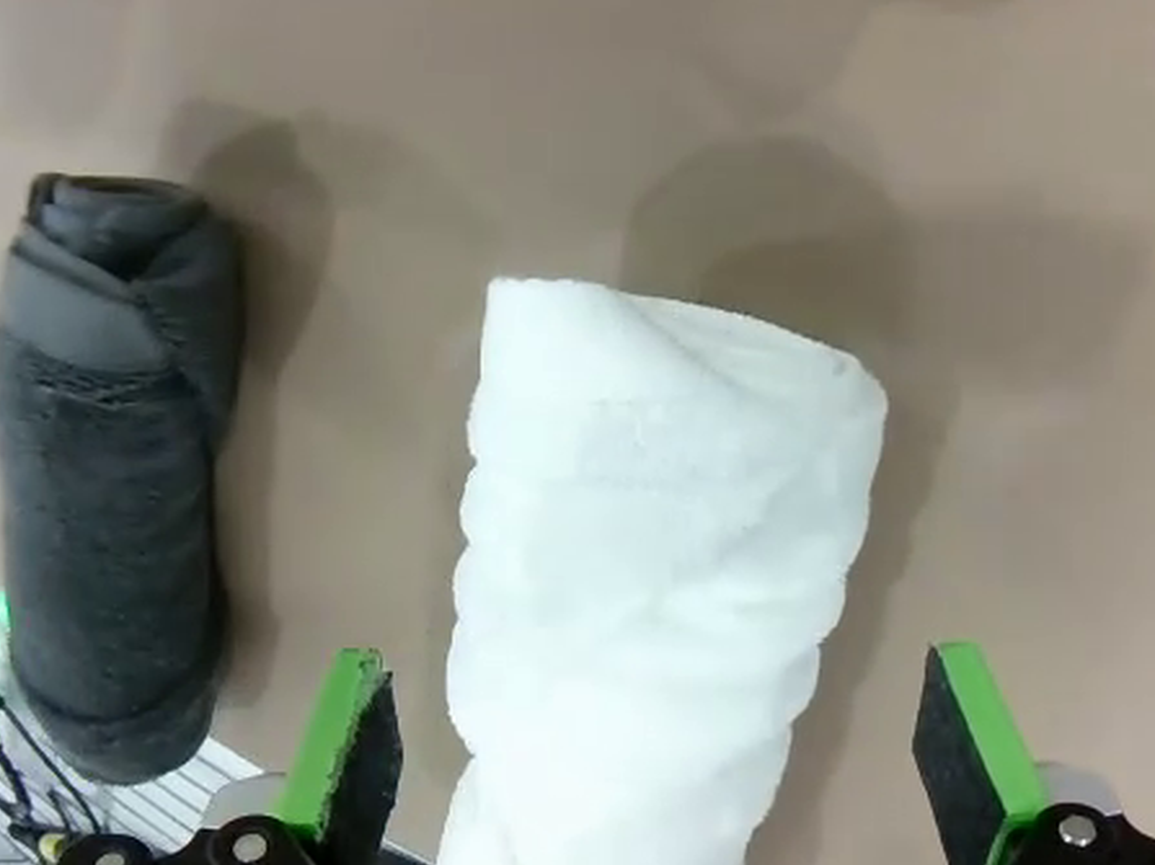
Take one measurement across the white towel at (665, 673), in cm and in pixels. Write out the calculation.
Real size ≈ 7.6 cm
Edges: (451, 643), (812, 695)
Size in the image = √((812 - 451)² + (695 - 643)²) = 365 px
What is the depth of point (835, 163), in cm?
20.3
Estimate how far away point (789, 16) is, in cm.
19.8
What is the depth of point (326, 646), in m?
0.29
